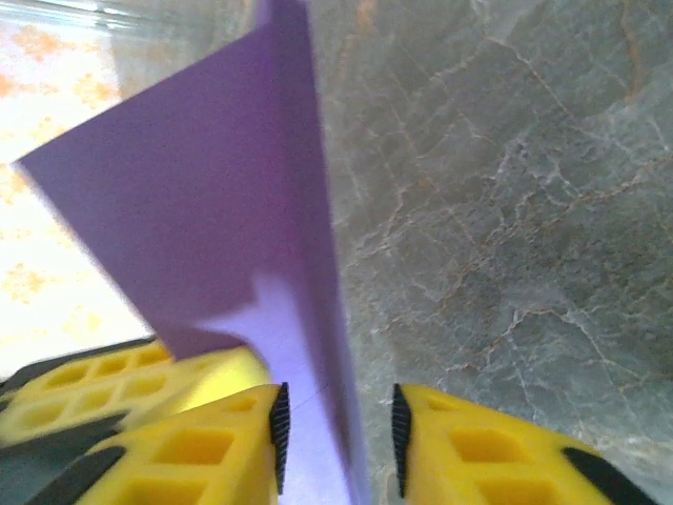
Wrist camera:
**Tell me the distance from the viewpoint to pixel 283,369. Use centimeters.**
13

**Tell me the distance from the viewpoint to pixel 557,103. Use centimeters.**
10

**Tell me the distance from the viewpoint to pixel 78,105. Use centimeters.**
63

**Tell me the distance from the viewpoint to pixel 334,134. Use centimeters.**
18

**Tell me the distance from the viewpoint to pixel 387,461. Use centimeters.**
18

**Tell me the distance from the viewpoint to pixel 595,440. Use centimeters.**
11

